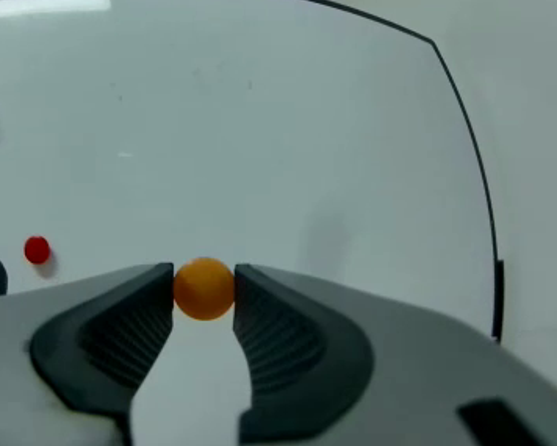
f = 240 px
From the camera, how far is pixel (64,99)?
Answer:
174 mm
What's the depth to pixel (312,132)?
Answer:
310 mm
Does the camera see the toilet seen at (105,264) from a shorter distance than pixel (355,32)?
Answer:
No toilet in view
